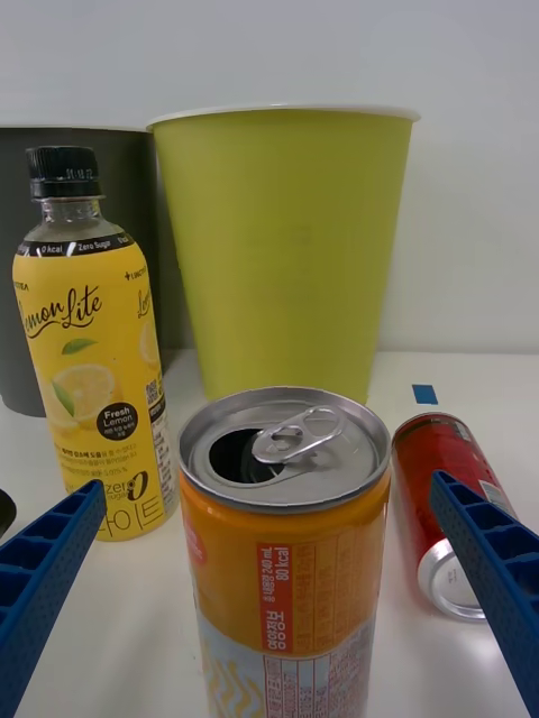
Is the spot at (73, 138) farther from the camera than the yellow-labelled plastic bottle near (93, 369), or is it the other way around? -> the spot at (73, 138)
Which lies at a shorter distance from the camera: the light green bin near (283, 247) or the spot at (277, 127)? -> the spot at (277, 127)
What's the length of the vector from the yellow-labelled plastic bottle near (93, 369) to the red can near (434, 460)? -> 0.180 m
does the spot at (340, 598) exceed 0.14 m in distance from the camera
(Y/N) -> N
